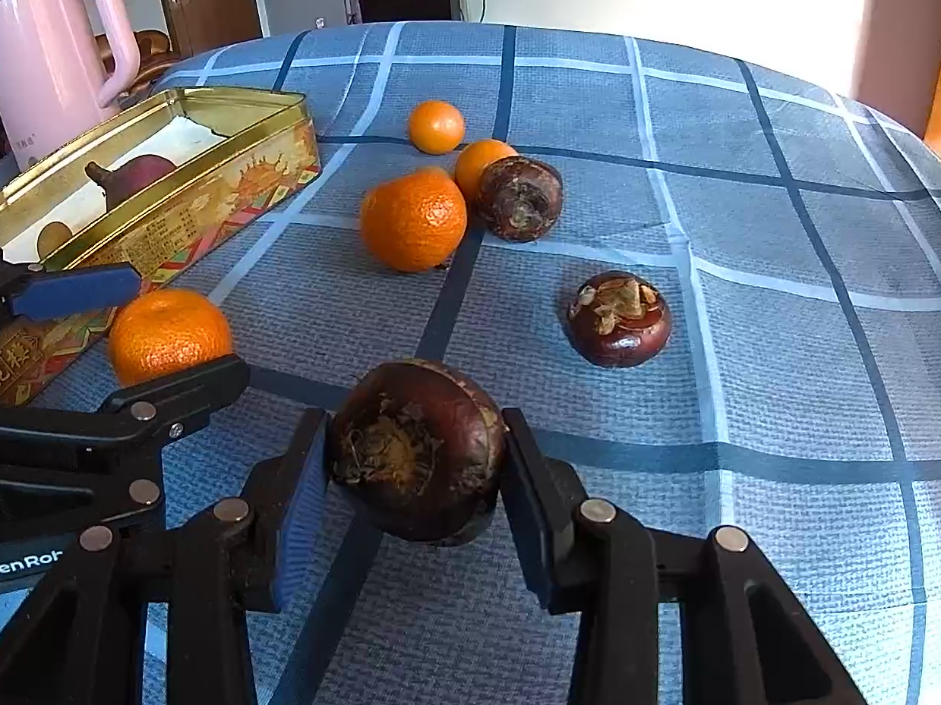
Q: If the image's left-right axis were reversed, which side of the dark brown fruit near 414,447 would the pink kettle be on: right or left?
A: right
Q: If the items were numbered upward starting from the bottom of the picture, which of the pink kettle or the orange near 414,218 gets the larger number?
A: the pink kettle
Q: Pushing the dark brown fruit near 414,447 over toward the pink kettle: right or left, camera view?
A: left
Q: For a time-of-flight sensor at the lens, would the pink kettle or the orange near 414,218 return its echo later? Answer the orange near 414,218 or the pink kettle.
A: the pink kettle
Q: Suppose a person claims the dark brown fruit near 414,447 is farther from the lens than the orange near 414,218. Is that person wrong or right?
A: wrong
